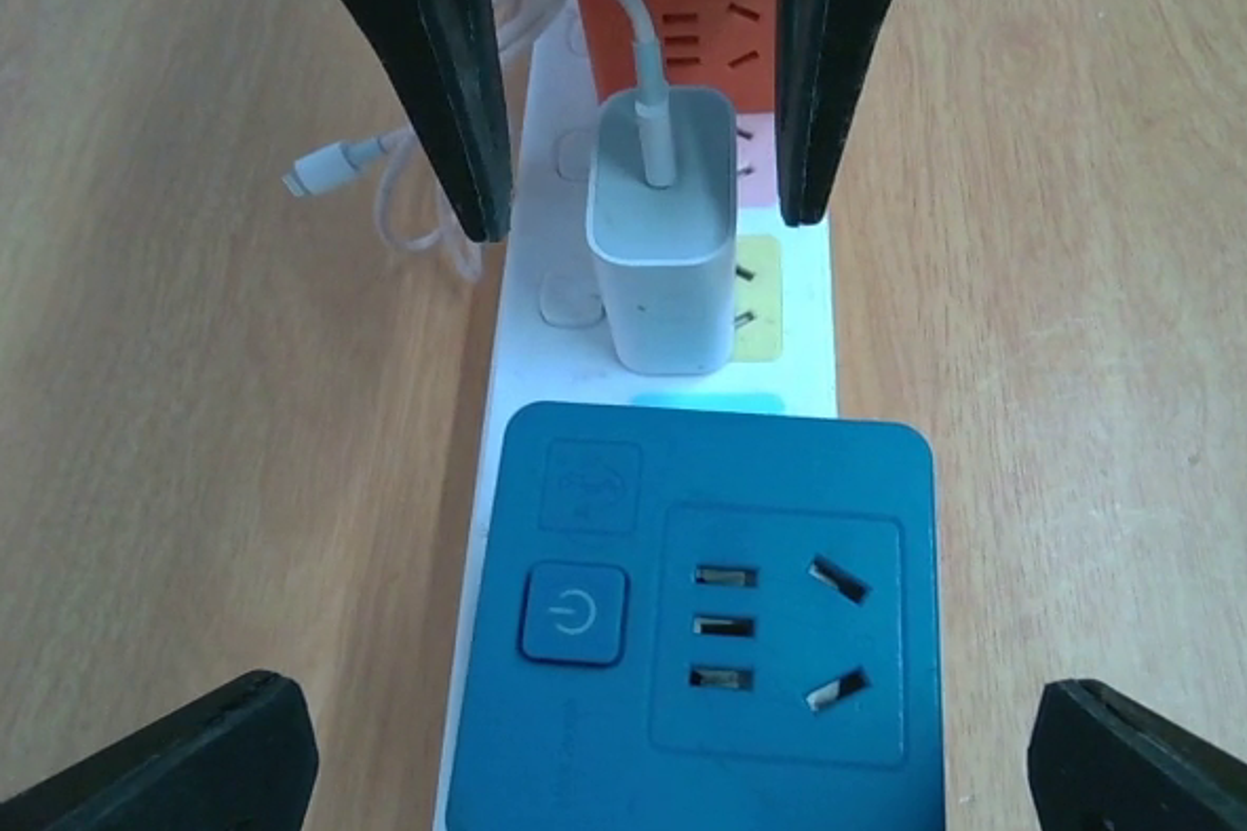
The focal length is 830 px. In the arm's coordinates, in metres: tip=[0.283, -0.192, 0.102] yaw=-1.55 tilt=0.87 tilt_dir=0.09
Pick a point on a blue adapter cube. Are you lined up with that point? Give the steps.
Blue adapter cube: at (705, 675)
Going straight down, the gripper lands at: (676, 727)
Error right in the image ≈ 0.004 m
Error up in the image ≈ 0.006 m
Image right, in the arm's axes = (cos(yaw), sin(yaw)) = (cos(-1.55), sin(-1.55)) = (0.021, -1.000)
Image up, in the arm's axes = (-sin(yaw), cos(yaw)) = (1.000, 0.021)
Move = error right × image right + error up × image up = 0.004 × (0.021, -1.000) + 0.006 × (1.000, 0.021) = (0.006, -0.004) m
New position = tip + move = (0.283, -0.192) + (0.006, -0.004) = (0.289, -0.196) m
Length of the move = √(0.006² + (-0.004)²) = 0.007 m
Lined up (within 0.02 m)? 0.007 < 0.02, so yes
